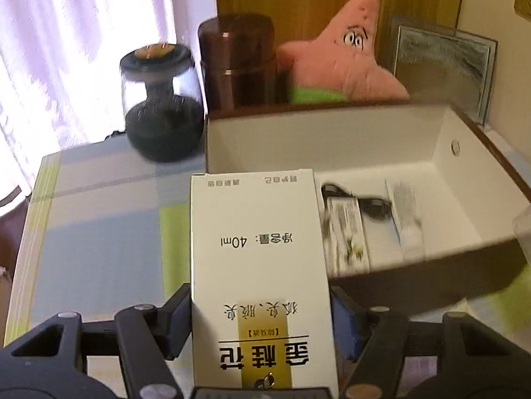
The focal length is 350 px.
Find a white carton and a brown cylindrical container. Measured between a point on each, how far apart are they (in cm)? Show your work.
White carton: at (261, 306), depth ≈ 13.5 cm
Brown cylindrical container: at (238, 57), depth ≈ 43.9 cm
Offset across the image ≈ 24.1 cm
Depth offset = 43.9 - 13.5 = 30.4 cm
Straight-line distance = sqrt(offset across the image^2 + depth offset^2) = sqrt(24.1^2 + 30.4^2) = 38.8 cm
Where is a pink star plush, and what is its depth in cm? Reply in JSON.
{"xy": [335, 66], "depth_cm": 48.4}
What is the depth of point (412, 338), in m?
0.089
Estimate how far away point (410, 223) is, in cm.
40.3
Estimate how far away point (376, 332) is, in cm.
8.8
